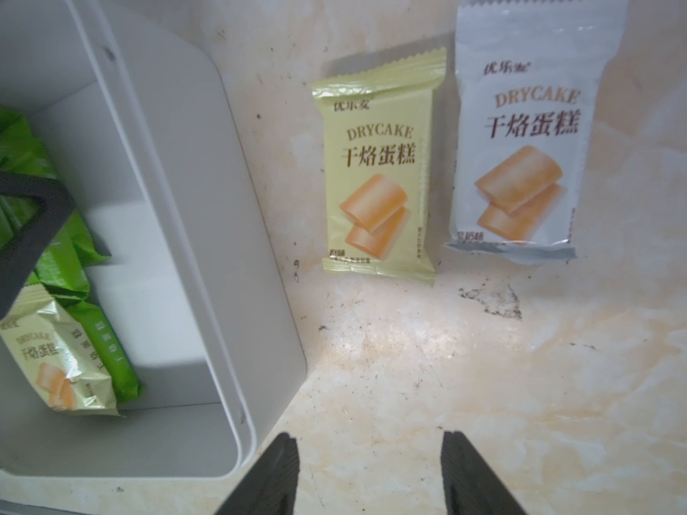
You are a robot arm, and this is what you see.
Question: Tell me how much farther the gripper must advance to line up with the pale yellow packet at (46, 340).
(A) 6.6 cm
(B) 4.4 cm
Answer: A

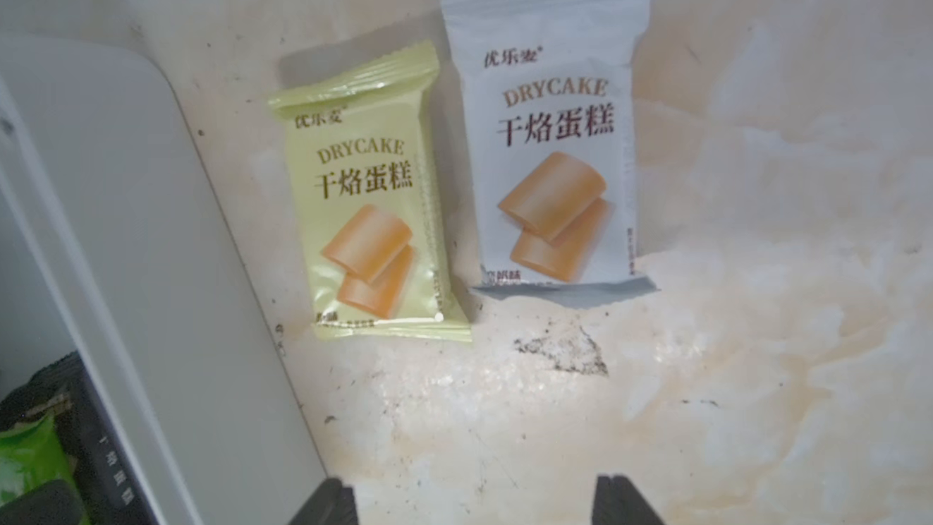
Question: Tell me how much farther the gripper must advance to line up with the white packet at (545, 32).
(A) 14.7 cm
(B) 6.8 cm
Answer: B

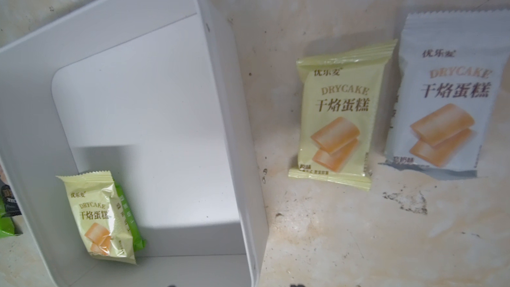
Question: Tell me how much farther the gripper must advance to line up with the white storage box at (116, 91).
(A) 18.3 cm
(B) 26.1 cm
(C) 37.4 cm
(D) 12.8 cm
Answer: D

